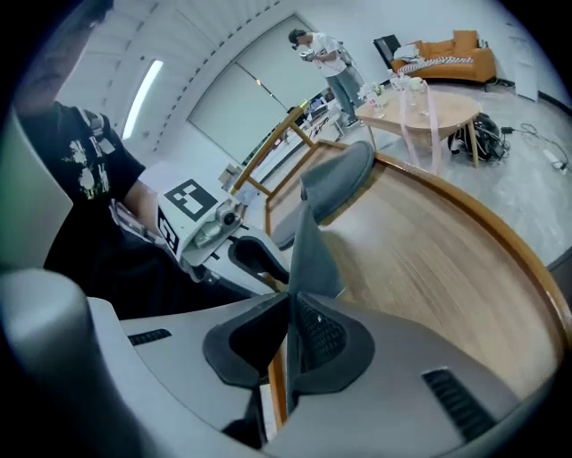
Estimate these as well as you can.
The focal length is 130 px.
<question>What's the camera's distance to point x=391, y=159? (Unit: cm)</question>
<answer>15.9</answer>
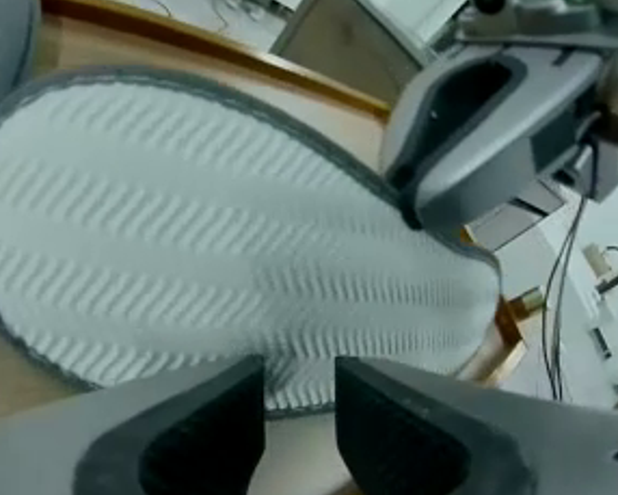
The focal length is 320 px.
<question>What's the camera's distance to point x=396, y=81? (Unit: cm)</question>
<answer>39.5</answer>
